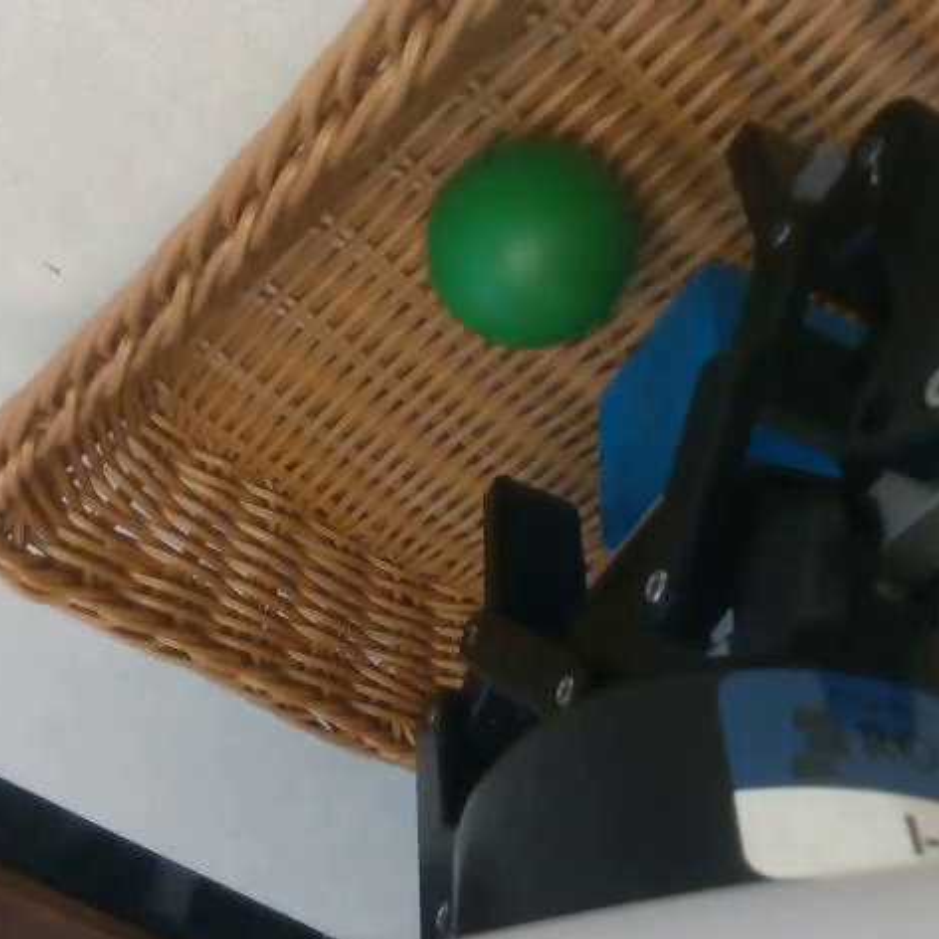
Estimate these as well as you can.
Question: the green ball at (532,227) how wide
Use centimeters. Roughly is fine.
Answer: 4cm

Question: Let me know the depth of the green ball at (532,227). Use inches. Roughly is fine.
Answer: 10in

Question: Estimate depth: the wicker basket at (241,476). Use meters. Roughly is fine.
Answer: 0.35m

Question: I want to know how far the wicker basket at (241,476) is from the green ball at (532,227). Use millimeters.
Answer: 142mm

